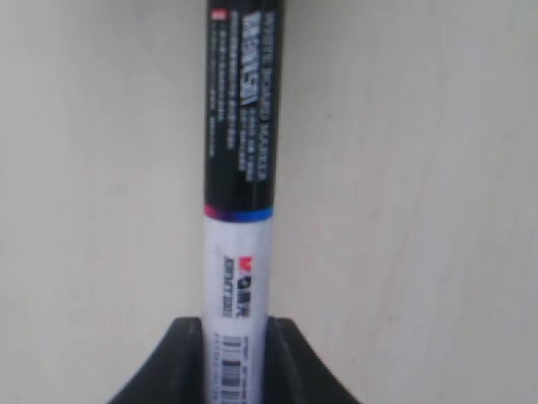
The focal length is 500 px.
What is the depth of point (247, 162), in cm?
8.9
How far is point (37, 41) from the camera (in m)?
0.129
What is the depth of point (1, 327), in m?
0.168
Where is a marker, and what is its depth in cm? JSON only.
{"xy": [245, 27], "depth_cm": 8.4}
